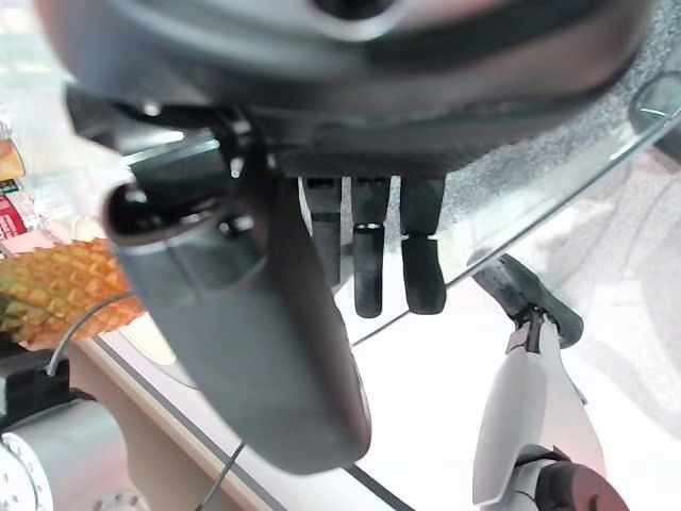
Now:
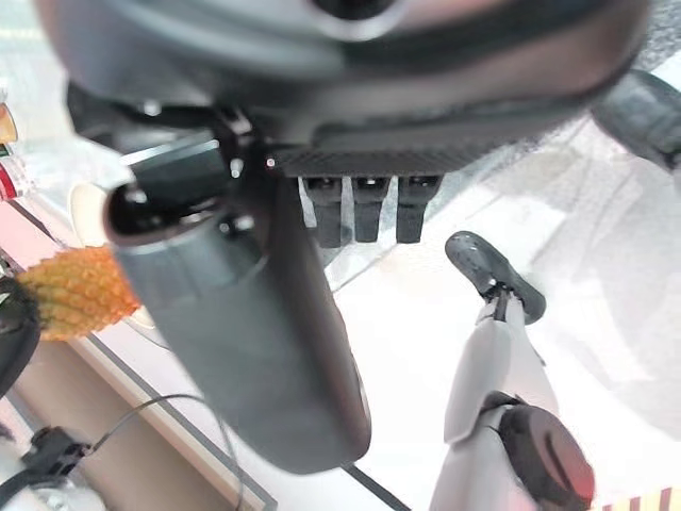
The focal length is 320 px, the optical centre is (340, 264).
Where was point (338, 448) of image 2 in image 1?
on the gripper
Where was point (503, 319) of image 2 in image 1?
[537, 350]
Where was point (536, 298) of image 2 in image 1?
[573, 320]
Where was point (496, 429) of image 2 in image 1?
[533, 498]
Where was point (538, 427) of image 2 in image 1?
[582, 494]
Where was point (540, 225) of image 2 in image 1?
[573, 240]
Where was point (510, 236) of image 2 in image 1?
[540, 253]
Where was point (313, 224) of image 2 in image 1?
hidden
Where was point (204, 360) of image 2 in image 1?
on the gripper
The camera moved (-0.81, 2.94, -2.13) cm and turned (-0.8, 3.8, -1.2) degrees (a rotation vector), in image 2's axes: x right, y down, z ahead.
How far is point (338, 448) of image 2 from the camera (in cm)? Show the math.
Match in image 1: it moves with the camera, so can't triangulate
Estimated depth ≈ 8.6 cm
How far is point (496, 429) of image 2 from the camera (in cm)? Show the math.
Match in image 1: (533, 498)
Lens distortion: small
With the camera's turn undone = (533, 498) rotated by (0.8, -3.8, 1.2) degrees = (499, 487)
Parallax in y = 487 − 429 = 58 px
Pixels from centre = 487 − 264 = 223 px
Depth = (focal length × move down − pixels from centre × move ahead) / parallax = (320 × 2.94 − 223 × (-2.13)) / 58 = (940.8 − (-474.99)) / 58 = 1415.79 / 58 = 24.4 cm
